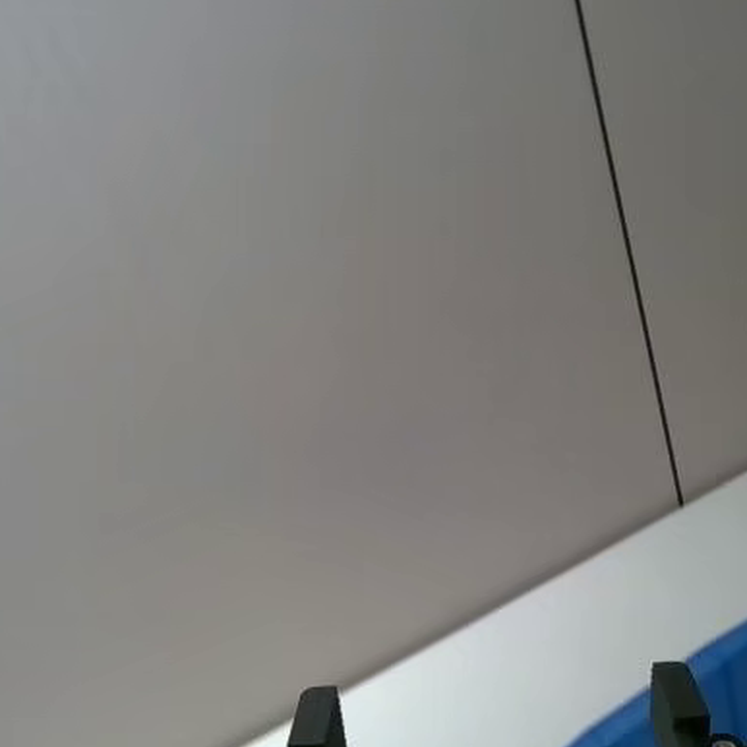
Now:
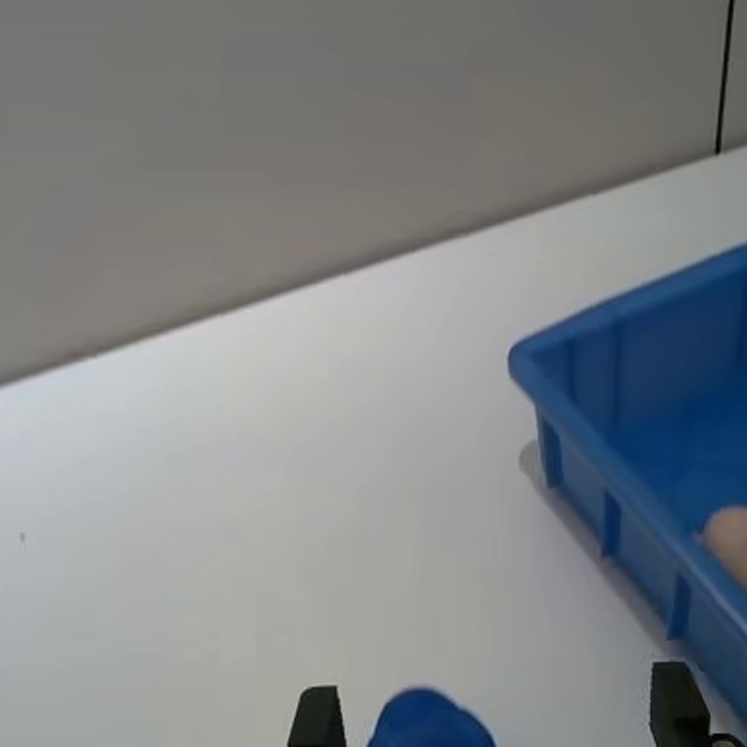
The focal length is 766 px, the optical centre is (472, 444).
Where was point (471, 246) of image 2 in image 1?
[472, 639]
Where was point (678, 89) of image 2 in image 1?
[633, 464]
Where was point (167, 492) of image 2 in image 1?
out of view
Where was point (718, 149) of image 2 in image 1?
[682, 502]
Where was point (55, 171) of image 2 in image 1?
[88, 651]
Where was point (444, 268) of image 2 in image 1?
[449, 666]
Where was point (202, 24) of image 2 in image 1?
[212, 509]
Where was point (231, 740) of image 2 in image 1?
out of view
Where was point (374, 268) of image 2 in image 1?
[384, 674]
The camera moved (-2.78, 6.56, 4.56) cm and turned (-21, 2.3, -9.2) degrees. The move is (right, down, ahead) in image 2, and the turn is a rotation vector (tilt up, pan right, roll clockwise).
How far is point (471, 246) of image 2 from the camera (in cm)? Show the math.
In image 1: (472, 639)
Lens distortion: small
Without the rotation = (472, 639) rotated by (21, -2.3, 9.2) degrees = (433, 350)
Parallax in y = 350 - 246 = 104 px
Pixels from centre = 350 - 444 = -94 px
Depth = (focal length · move down - pixels from centre · move ahead) / parallax = (766 · 6.56 - (-94) · 4.56) / 104 = (5024.96 - (-428.64)) / 104 = 5453.6 / 104 = 52.4 cm
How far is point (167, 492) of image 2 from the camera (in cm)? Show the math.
In image 1: out of view, so can't triangulate
Depth ≈ 38.8 cm
